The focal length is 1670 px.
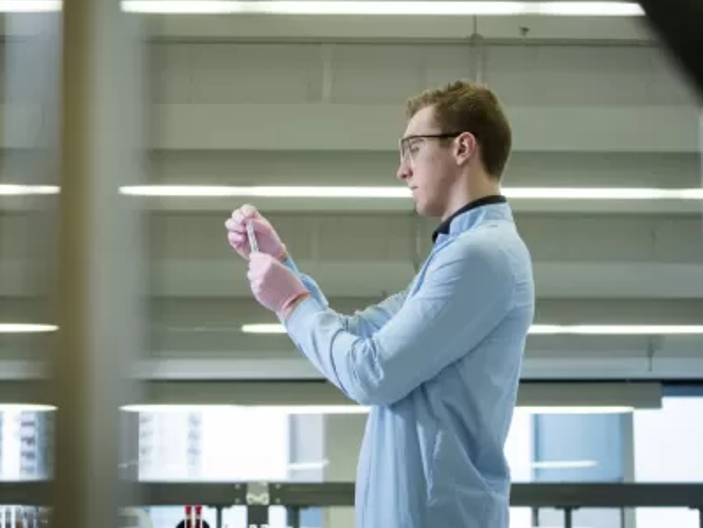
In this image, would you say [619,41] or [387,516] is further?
[619,41]

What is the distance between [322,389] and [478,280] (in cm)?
1070

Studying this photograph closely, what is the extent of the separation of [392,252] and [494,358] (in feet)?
28.3

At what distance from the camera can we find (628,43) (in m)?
7.48

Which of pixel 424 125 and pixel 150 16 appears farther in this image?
pixel 424 125

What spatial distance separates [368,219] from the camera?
10789 millimetres

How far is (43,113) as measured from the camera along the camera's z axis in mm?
593

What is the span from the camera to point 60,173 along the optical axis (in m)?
0.59

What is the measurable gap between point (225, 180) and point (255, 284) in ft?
21.3

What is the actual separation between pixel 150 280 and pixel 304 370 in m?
13.5

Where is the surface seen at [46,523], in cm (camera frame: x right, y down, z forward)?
(-11, 9, 58)

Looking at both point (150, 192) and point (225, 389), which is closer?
point (150, 192)

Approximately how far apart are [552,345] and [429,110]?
35.4 feet

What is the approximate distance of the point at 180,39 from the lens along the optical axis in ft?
24.0

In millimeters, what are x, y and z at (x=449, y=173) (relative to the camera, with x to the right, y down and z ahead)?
(128, -119, 2198)

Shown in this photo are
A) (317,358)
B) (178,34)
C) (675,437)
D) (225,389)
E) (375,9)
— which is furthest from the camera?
(675,437)

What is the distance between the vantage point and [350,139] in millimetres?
8990

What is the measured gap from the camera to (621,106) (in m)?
7.60

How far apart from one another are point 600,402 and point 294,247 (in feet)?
10.2

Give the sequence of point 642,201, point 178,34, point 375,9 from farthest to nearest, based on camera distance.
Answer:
point 642,201
point 178,34
point 375,9

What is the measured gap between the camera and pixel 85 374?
1.92 ft

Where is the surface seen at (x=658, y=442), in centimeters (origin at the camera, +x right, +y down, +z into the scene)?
(282, 164, 1547)

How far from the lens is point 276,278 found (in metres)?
1.92
